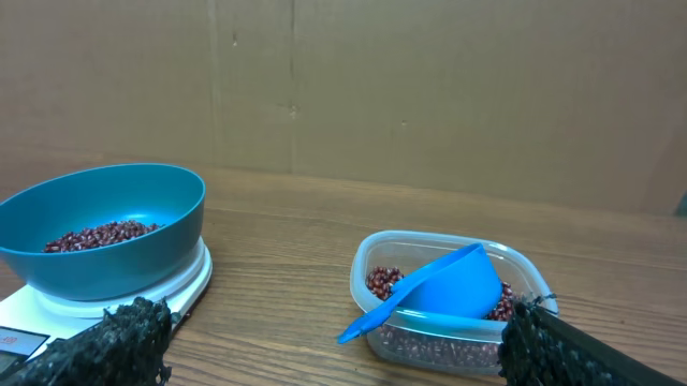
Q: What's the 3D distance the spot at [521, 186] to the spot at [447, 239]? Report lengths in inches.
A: 13.0 in
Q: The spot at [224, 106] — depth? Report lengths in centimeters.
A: 61.9 cm
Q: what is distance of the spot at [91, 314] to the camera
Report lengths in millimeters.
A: 284 mm
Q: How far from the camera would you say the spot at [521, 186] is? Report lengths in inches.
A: 23.4 in
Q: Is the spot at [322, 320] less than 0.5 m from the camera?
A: Yes
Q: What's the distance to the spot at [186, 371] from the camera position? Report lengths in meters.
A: 0.277 m
